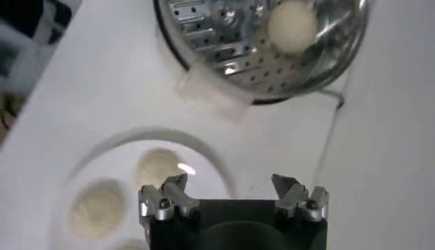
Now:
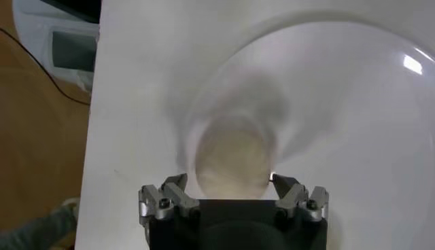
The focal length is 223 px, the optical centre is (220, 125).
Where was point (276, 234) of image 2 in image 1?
on the gripper
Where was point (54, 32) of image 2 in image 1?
out of view
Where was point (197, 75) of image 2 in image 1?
[104, 153]
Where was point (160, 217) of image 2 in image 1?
on the gripper
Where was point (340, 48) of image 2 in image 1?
[192, 156]
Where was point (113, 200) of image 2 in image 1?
[10, 236]
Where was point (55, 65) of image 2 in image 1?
out of view
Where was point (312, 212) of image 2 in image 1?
on the gripper
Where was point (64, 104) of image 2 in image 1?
out of view
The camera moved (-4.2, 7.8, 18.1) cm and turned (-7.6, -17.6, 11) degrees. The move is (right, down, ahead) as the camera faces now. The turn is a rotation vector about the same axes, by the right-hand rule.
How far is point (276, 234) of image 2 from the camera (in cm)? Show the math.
Same point in image 1: it moves with the camera, so can't triangulate
Estimated depth: about 12.9 cm
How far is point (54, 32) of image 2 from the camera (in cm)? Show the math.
Same point in image 1: out of view, so can't triangulate
Estimated depth: about 76.5 cm
